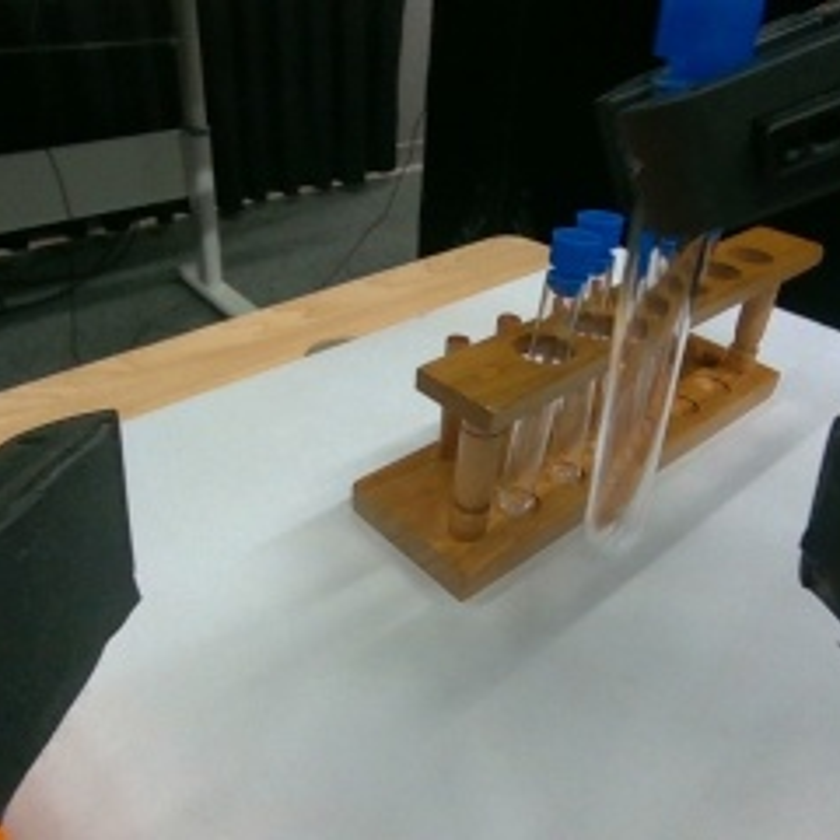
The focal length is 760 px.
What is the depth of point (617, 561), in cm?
30.5
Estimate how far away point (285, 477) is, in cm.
33.8
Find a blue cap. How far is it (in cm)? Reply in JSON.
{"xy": [712, 43], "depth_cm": 12.8}
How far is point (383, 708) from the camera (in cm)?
24.5
